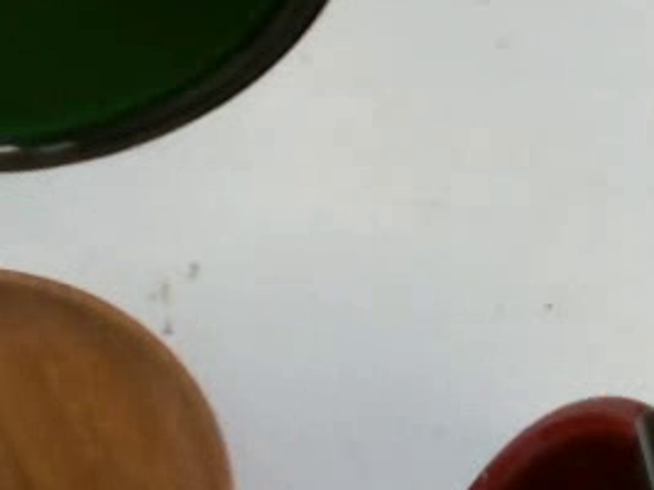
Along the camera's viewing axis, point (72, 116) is 217 mm out.
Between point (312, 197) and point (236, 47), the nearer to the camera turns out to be point (236, 47).
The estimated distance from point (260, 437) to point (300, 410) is 12 mm.
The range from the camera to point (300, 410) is 379 mm.
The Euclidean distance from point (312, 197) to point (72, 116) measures 208 mm.
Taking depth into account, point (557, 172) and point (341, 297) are 75 mm apart.
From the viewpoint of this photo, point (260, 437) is 375 mm away.
